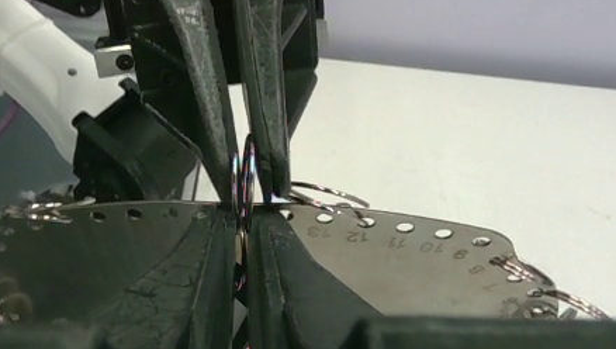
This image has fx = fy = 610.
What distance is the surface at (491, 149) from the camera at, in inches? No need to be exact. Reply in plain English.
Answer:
It's 26 in away.
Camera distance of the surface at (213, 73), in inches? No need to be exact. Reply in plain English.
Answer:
6 in or so.
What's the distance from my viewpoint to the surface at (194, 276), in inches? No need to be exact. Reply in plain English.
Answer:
Somewhere near 4 in.
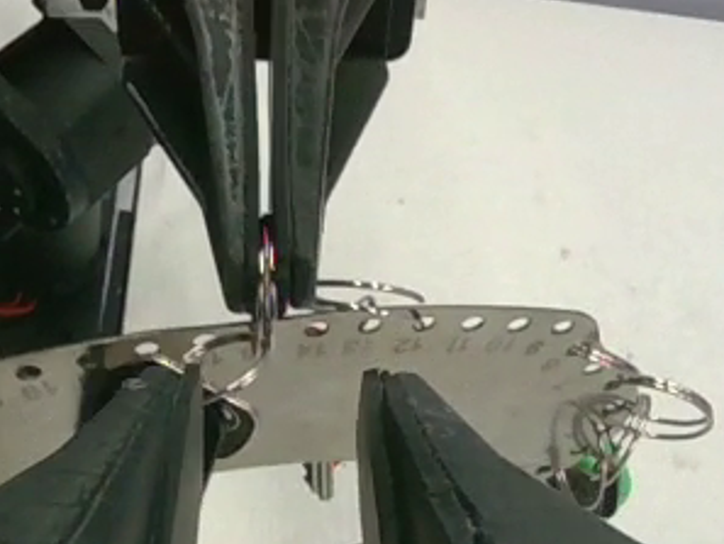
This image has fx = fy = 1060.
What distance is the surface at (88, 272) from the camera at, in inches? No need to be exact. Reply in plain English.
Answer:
It's 21 in away.
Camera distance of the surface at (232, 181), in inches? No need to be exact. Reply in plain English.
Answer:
6 in or so.
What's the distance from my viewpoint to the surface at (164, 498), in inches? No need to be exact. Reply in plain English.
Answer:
Somewhere near 5 in.
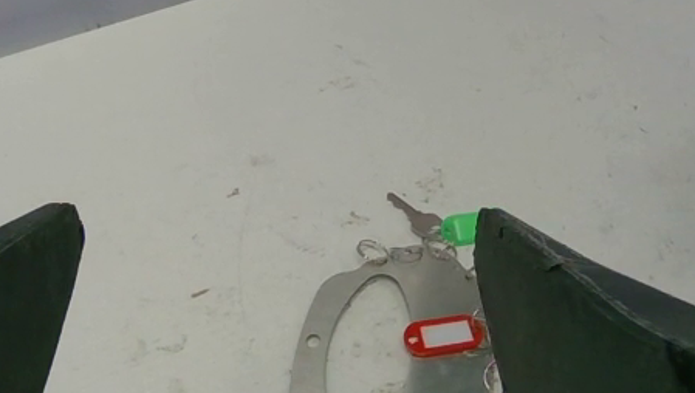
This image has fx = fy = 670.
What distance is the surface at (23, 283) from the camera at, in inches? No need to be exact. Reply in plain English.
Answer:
It's 5 in away.
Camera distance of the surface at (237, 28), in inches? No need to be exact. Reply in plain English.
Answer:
26 in or so.
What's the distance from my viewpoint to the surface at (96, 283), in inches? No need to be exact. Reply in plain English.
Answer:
Somewhere near 18 in.
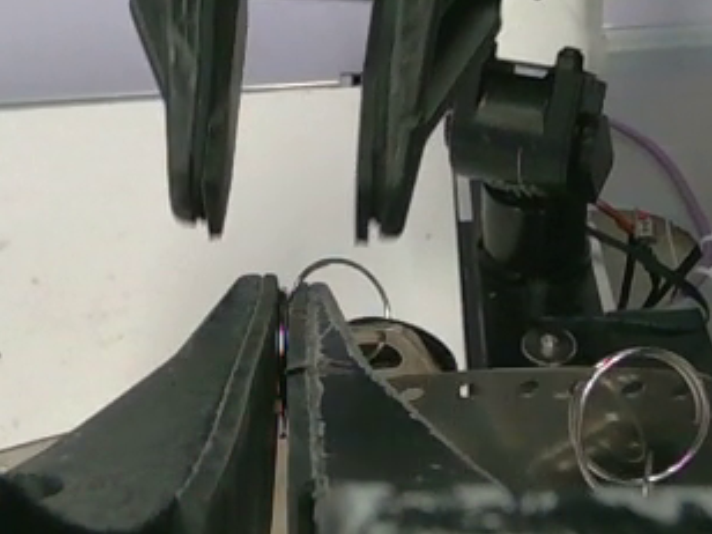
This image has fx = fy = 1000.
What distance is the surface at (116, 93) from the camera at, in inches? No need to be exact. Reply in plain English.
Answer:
It's 34 in away.
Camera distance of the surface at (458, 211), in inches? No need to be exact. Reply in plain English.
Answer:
27 in or so.
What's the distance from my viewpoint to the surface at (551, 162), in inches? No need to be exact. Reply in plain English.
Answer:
Somewhere near 20 in.
